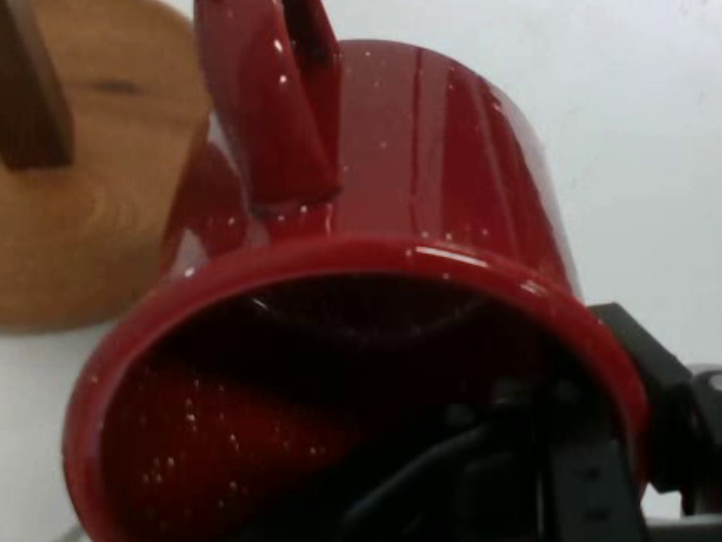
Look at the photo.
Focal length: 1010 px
**From where this photo was taken, how far away is point (154, 506)?
[A] 0.18 m [B] 0.39 m [C] 0.85 m [D] 1.85 m**
A

**Length of the straight line joining point (154, 506) and point (637, 229)?
[A] 0.26 m [B] 0.15 m [C] 0.46 m**
A

**Is it point (451, 79) or point (24, 82) that's farther from the camera?
[A] point (451, 79) [B] point (24, 82)**
B

**the depth at point (612, 277)?
[A] 0.22 m [B] 0.64 m [C] 0.38 m**
C

